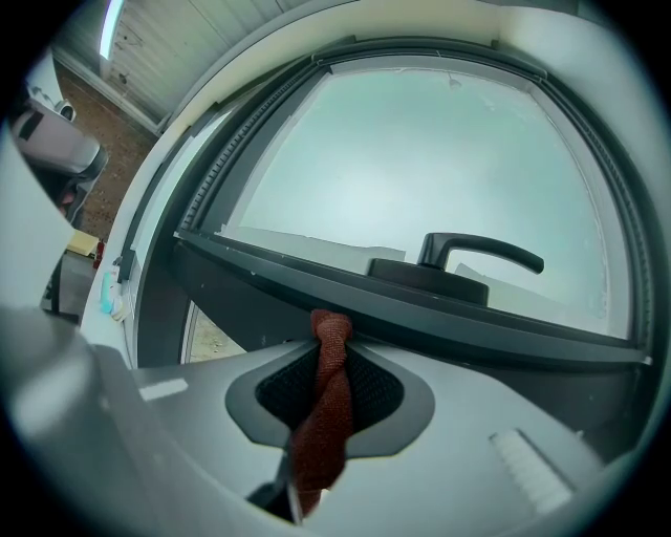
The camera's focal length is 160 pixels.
Query: Check if the surface at x=404, y=243 is closer to camera than the surface at x=297, y=386.
Result: Nope.
Query: Estimate how far the surface at x=259, y=183 lies from the surface at x=431, y=340 in the physical scene. Report lengths in inches.
Result: Roughly 15.4 inches.
Query: Between the surface at x=259, y=183 and the surface at x=221, y=325, which is at greater depth?
Result: The surface at x=259, y=183.
Query: Looking at this photo, what's the depth of the surface at x=447, y=358 (inches)?
Result: Roughly 3.3 inches.
